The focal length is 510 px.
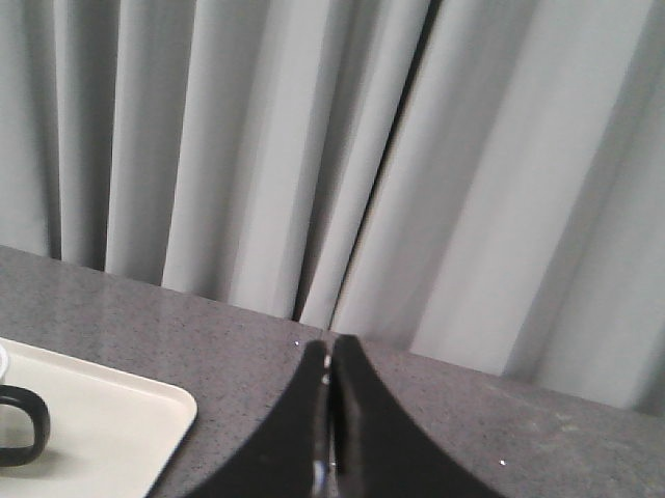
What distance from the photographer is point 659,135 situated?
0.59 m

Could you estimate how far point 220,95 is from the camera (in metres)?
0.62

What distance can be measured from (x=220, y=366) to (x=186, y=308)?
128 millimetres

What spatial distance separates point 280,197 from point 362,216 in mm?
105

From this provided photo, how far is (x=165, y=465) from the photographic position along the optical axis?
1.357ft

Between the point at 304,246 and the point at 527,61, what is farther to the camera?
the point at 304,246

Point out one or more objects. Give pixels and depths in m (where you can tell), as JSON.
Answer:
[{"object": "plate", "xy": [115, 414], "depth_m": 0.460}, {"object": "handle", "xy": [23, 424]}]

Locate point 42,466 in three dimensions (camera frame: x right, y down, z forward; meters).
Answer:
(-0.221, 0.177, 0.397)

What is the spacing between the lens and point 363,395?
86mm

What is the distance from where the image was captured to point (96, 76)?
0.65 meters

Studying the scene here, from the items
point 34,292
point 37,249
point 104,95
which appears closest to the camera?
point 34,292

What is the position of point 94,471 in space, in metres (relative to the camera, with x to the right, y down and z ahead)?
(-0.183, 0.183, 0.402)

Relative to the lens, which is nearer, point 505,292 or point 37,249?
point 505,292

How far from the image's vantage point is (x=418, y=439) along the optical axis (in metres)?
0.07

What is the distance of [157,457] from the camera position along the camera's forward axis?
0.43 m

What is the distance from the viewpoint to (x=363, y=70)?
59.8 centimetres

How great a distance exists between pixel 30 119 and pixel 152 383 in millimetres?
402

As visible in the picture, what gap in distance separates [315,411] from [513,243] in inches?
23.31
